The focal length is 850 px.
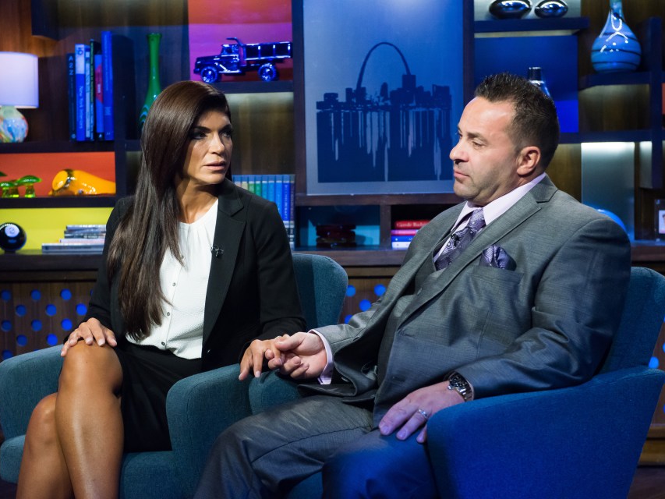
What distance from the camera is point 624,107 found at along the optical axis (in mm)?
3841

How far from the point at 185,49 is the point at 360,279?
1.38 metres

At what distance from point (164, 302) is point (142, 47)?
1937mm

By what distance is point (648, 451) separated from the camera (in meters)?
3.48

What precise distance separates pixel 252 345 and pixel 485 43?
226 centimetres

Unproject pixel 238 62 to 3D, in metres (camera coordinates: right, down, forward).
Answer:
(-0.41, -0.81, 3.68)

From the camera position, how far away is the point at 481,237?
6.53 feet

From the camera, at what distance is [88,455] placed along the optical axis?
1990 millimetres

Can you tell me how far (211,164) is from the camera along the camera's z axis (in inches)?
94.6

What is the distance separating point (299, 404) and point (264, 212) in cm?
67

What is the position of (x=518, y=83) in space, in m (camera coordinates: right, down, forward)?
(0.45, -0.40, 2.05)

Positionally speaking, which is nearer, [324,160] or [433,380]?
[433,380]

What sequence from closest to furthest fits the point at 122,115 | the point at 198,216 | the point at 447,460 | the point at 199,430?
the point at 447,460
the point at 199,430
the point at 198,216
the point at 122,115

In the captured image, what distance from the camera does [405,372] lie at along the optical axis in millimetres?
1888

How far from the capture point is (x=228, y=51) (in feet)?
12.1

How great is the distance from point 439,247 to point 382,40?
67.3 inches

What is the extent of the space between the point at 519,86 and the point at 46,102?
8.62 ft

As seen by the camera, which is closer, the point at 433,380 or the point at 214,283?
the point at 433,380

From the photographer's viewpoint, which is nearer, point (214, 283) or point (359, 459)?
point (359, 459)

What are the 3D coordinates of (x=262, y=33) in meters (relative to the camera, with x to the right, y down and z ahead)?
(-0.32, -0.99, 3.86)

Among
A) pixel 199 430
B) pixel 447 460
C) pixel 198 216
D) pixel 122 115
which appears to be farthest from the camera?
pixel 122 115

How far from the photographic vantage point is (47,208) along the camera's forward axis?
397 centimetres

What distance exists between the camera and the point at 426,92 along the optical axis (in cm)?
366
